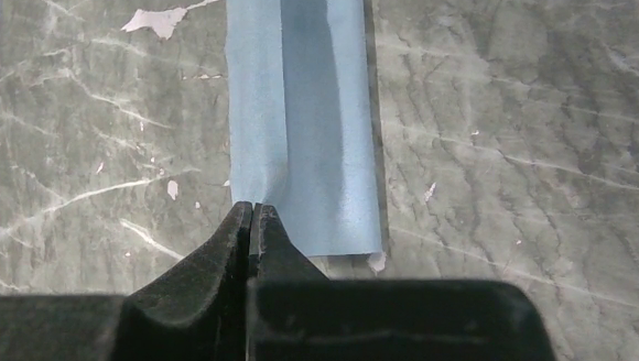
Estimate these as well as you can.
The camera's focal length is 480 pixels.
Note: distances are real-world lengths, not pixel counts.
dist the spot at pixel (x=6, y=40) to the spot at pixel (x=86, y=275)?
About 15.5 centimetres.

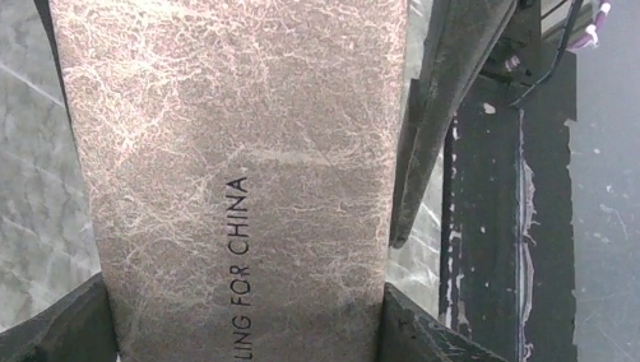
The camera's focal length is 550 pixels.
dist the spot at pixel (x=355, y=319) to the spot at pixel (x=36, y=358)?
About 6.7 centimetres.

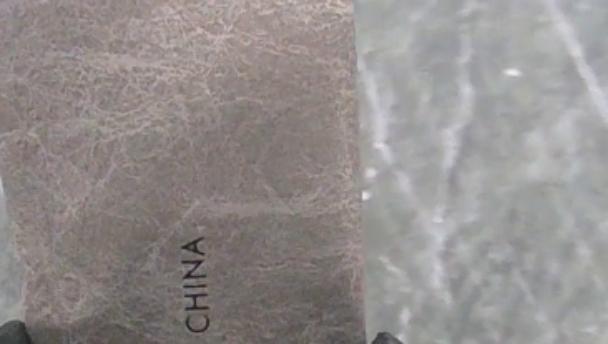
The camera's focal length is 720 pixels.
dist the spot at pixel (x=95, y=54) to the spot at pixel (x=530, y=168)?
About 26.1 centimetres.

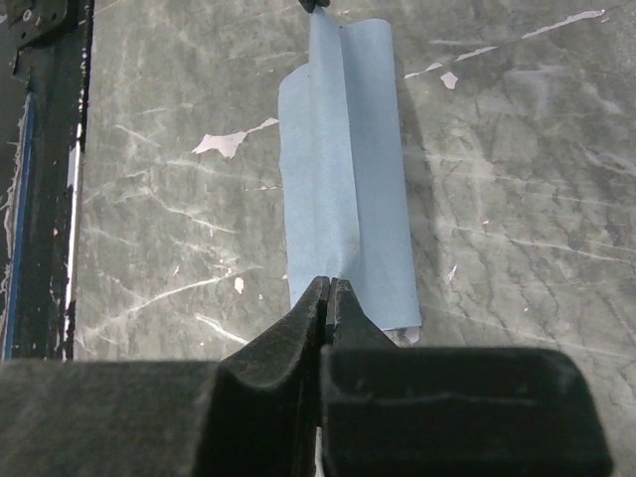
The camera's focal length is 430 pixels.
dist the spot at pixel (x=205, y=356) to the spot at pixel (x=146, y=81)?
About 18.8 centimetres.

